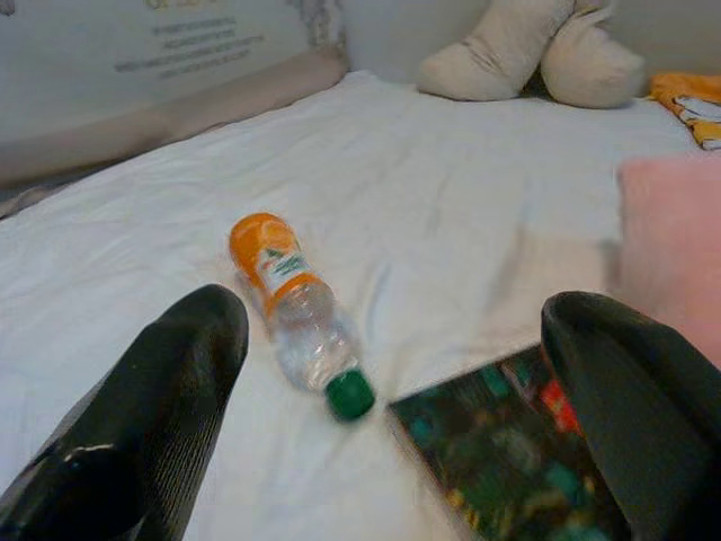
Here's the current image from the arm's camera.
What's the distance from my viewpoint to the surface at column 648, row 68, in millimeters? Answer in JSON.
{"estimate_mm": 1042}
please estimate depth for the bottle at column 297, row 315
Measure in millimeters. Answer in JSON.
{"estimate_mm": 341}
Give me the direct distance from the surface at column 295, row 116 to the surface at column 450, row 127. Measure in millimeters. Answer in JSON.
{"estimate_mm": 290}
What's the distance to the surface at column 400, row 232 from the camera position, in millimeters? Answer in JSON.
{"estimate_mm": 507}
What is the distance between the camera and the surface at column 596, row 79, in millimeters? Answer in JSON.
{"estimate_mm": 902}
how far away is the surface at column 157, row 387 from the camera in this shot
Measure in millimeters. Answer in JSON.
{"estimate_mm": 63}
